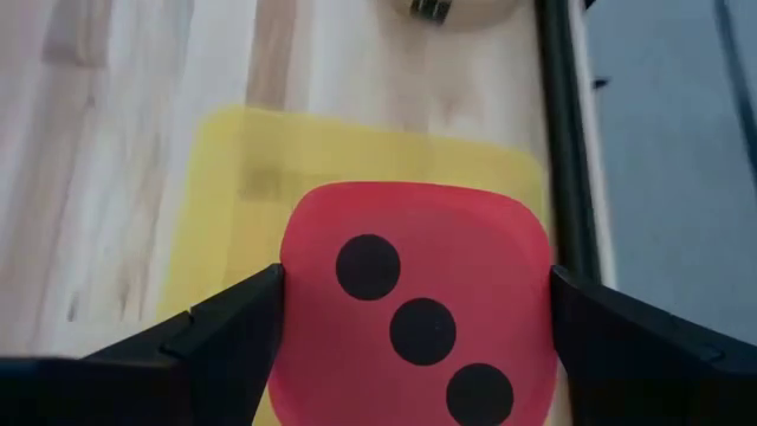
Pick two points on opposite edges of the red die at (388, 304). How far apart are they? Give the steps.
True size ~ 6.9 cm
Edge pixels: (285, 304), (548, 304)
Size in pixels = 548 - 285 = 263 px
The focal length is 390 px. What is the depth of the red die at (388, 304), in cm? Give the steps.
Depth = focal length * true size / size in pixels = 390 * 6.9 / 263 = 10.2 cm
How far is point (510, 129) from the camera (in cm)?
29.7
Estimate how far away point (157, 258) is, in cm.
23.6
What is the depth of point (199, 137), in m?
0.258
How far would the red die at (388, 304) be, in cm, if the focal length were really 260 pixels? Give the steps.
Depth = focal length * true size / size in pixels = 260 * 6.9 / 263 = 6.8 cm
